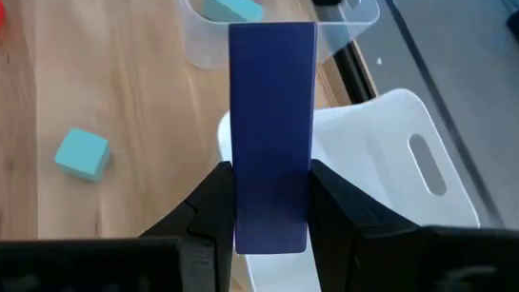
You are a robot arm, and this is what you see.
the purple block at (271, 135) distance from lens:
9.5 cm.
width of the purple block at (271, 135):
2.4 cm.
